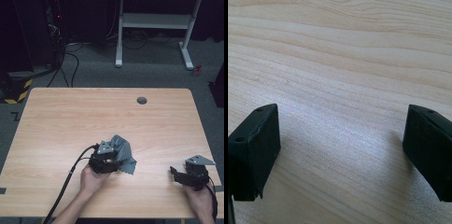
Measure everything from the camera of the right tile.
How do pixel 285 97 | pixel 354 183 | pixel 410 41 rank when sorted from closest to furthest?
pixel 354 183
pixel 285 97
pixel 410 41

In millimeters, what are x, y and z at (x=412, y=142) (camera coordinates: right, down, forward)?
(30, 13, 87)

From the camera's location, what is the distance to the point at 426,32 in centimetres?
15.1

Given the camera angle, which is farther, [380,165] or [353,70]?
[353,70]

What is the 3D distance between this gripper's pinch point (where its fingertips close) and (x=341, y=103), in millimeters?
12

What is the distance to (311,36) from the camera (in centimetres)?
14.2

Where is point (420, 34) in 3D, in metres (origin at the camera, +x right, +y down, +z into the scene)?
(0.058, -0.056, 0.150)

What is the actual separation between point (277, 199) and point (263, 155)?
3.0 centimetres

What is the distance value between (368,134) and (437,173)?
0.043m

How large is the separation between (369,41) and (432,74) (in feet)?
0.154

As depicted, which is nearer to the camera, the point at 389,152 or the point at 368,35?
the point at 389,152

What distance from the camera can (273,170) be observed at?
9.6cm

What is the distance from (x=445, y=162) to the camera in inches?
2.66

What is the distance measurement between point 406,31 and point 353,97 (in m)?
0.071

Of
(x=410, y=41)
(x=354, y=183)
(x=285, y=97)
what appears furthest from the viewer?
(x=410, y=41)

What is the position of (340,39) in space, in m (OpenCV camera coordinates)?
(0.000, -0.051, 0.142)

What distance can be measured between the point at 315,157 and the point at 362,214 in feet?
0.110

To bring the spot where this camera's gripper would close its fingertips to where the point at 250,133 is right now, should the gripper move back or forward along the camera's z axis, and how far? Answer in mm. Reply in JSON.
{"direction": "back", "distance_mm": 48}

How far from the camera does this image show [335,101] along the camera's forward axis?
0.118m

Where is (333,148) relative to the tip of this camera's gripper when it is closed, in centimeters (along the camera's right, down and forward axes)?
(-0.4, 1.2, -0.9)

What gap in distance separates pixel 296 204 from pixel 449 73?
11.9cm

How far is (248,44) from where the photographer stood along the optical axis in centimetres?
13.6

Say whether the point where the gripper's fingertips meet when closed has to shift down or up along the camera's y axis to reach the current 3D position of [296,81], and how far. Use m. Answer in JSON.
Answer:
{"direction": "up", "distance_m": 0.025}

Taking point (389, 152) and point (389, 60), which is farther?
point (389, 60)

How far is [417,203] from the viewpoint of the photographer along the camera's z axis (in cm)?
9.4

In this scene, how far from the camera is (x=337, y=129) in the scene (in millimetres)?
109

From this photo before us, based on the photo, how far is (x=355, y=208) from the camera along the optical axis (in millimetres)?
91
